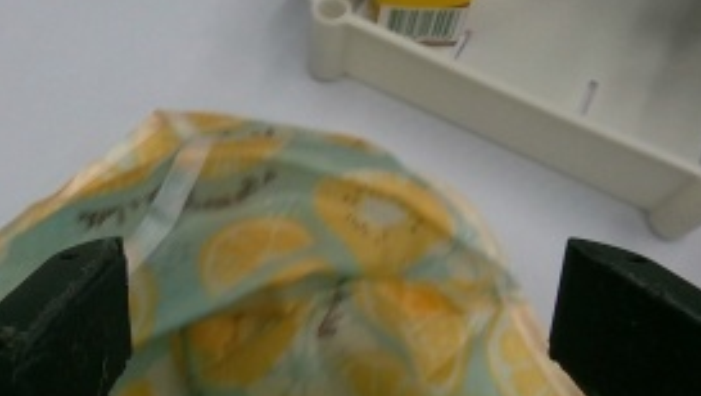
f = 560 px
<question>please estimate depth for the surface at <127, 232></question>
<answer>0.145 meters.</answer>
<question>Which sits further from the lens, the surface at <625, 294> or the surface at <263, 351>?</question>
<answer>The surface at <263, 351>.</answer>
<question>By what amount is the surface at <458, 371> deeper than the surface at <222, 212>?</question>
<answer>0.028 meters.</answer>
